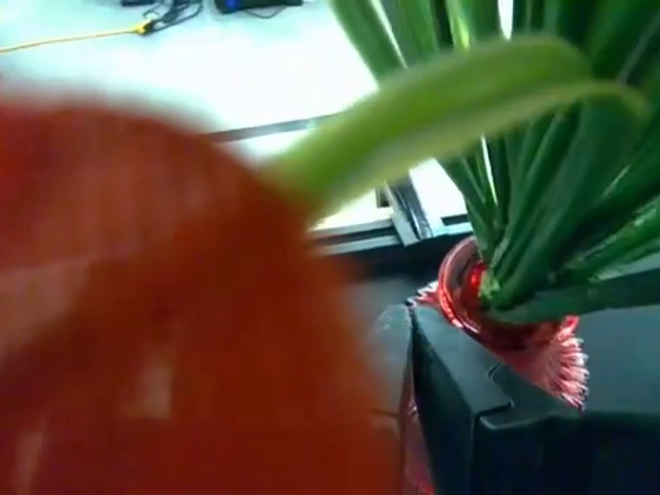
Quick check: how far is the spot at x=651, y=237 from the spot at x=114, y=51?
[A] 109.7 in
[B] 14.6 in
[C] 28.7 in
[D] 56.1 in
A
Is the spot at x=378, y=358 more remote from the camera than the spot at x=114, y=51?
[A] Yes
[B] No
B
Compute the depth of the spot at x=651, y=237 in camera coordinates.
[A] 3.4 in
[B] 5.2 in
A
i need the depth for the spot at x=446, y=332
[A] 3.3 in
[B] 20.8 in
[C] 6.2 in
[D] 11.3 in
A
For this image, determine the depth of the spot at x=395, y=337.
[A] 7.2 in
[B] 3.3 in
B
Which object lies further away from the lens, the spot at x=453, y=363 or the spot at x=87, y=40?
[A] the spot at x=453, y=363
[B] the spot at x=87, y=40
B
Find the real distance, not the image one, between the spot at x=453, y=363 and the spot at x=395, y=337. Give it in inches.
0.6 in
